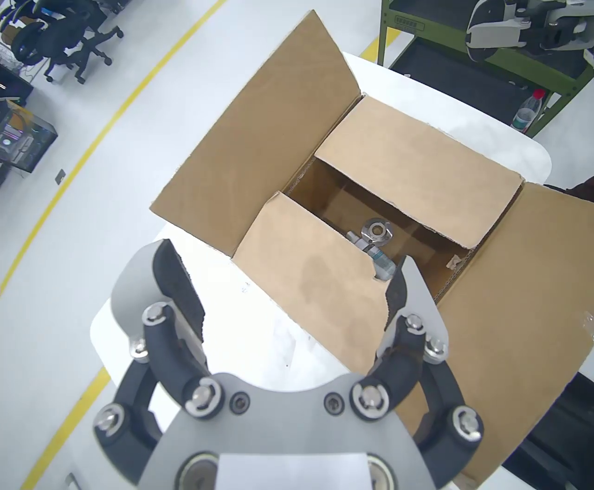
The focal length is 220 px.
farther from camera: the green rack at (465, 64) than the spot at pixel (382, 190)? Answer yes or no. Yes.
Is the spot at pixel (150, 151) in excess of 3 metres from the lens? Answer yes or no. No.
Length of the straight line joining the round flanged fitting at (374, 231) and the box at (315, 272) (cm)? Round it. About 20 centimetres, straight-line.
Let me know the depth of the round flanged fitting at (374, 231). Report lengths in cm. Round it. Looks like 42 centimetres.
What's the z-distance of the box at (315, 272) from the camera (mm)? Somewhere near 279 millimetres.
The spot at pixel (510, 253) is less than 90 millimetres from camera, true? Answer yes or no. No.
